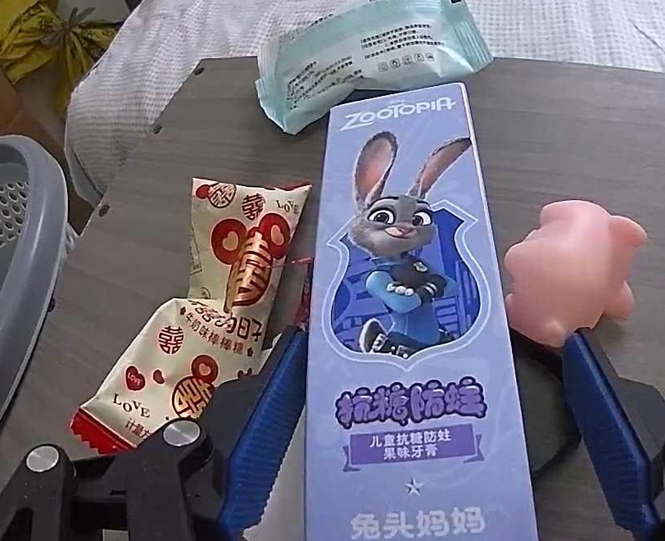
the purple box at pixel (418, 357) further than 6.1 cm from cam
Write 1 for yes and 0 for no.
1
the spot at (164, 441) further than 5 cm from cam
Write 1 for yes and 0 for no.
1
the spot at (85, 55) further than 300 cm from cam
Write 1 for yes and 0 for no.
0
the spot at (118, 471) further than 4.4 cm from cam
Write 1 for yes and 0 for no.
1
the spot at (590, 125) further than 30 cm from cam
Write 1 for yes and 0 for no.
0
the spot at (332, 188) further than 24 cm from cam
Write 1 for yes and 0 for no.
0
